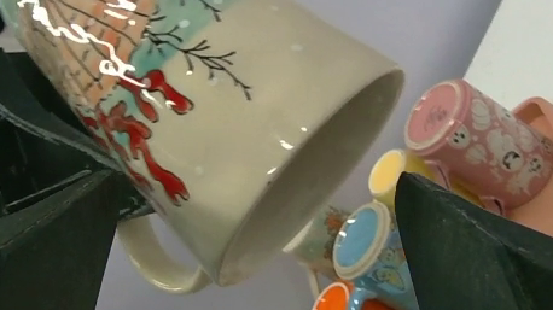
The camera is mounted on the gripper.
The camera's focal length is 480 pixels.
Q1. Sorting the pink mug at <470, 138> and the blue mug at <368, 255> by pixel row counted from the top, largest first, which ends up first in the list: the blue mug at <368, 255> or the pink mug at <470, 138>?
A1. the blue mug

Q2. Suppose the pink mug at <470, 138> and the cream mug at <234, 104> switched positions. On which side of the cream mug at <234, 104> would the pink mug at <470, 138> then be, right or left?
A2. left

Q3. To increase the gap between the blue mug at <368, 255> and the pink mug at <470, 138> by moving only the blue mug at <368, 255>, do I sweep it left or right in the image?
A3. left

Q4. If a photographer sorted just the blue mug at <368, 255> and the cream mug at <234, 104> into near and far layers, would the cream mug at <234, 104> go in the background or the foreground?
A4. the foreground

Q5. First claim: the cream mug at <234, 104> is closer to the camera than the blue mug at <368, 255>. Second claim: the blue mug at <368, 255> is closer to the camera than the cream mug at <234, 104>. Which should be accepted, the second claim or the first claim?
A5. the first claim

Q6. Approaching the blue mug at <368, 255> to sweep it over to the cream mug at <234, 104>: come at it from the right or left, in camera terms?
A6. right

